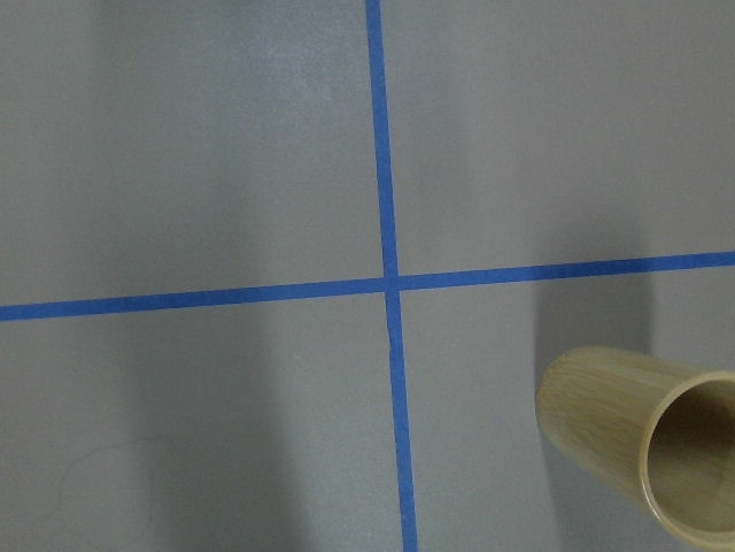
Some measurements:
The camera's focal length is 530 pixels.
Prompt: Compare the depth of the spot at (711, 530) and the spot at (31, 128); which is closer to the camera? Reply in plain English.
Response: Pretty sure it's the spot at (711, 530).

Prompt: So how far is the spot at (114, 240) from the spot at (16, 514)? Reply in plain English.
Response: Estimated: 19.0 centimetres.

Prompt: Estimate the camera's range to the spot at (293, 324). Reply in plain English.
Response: About 35.7 centimetres.

